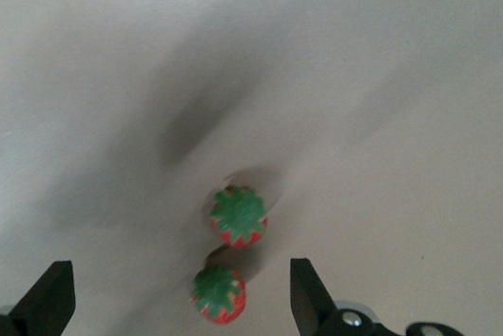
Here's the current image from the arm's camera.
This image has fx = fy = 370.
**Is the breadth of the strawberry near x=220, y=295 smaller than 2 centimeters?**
No

